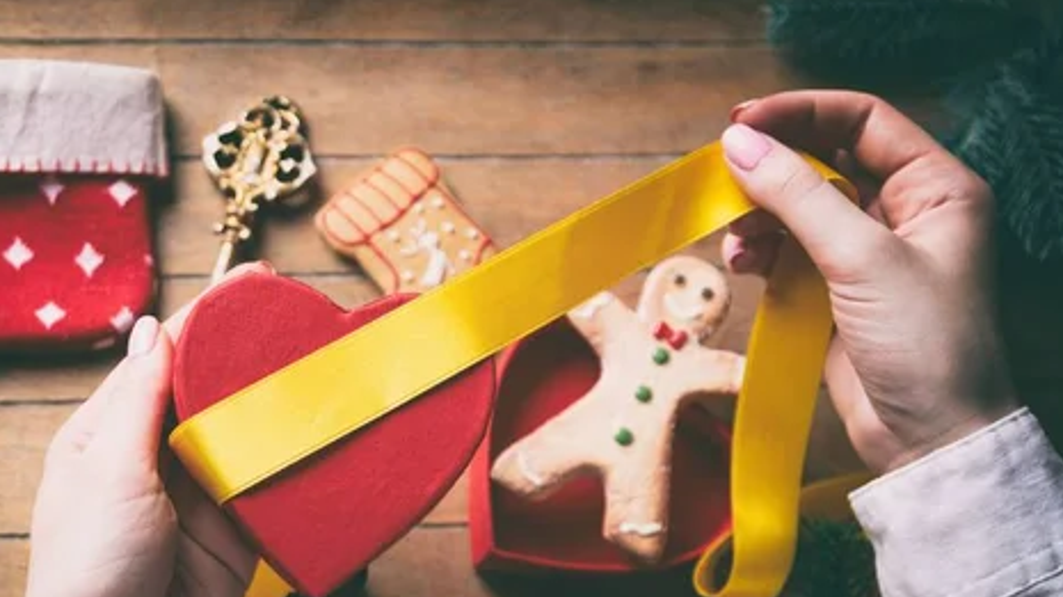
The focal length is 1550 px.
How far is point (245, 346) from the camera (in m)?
0.534
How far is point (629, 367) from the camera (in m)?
0.621
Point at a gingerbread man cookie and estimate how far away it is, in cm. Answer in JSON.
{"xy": [634, 401], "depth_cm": 61.6}
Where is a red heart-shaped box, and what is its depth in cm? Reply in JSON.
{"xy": [353, 467], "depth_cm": 53.2}
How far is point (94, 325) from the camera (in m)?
0.644
